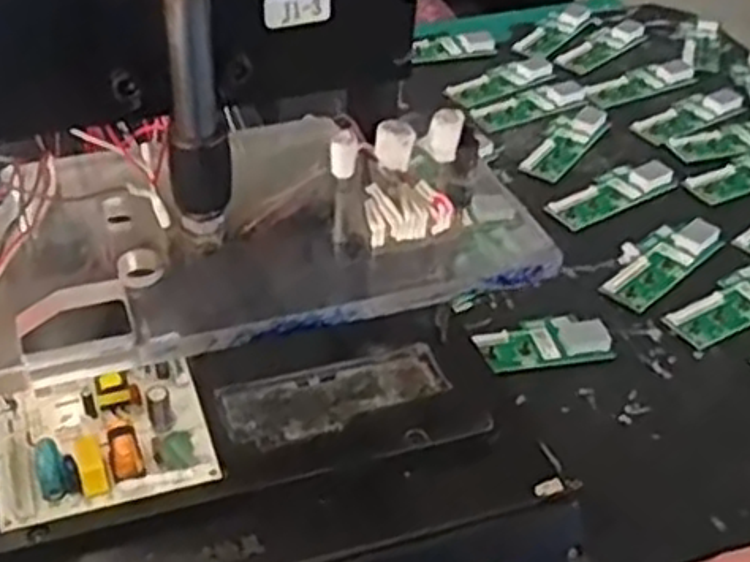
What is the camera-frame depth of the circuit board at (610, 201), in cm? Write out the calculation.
Edge pixels: (554, 220), (669, 167)
Actual size across the view ≈ 9.0 cm
Size in the image = √((669 − 554)² + (220 − 167)²) = 127 px
Focal length ≈ 950 px
Depth = focal length × actual size / size in the image = 950 × 9.0 / 127 = 67.3 cm
